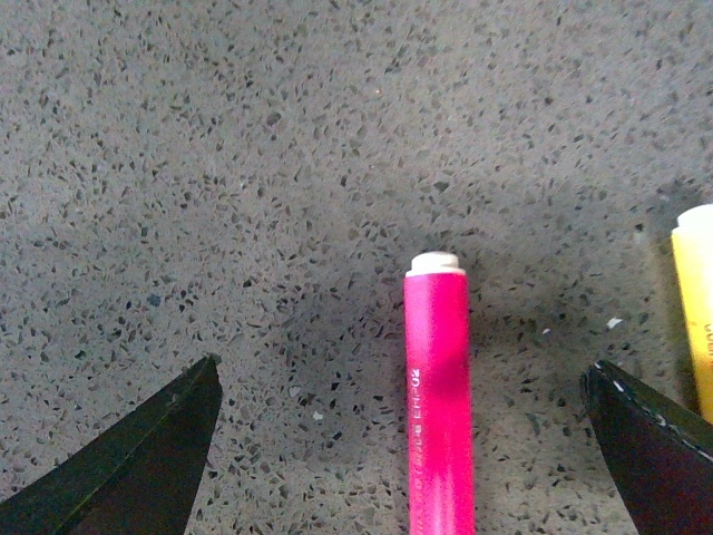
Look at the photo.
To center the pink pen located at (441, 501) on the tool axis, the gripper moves 1.1 centimetres to the right and 2.5 centimetres down.
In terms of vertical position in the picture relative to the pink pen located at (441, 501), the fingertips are further up.
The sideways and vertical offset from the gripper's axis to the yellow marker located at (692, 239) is 7.2 centimetres to the right and 2.4 centimetres up.
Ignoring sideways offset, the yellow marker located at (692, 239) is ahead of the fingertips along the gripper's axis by 1.9 centimetres.
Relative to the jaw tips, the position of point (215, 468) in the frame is lower.
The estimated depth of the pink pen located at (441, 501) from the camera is 10.0 centimetres.
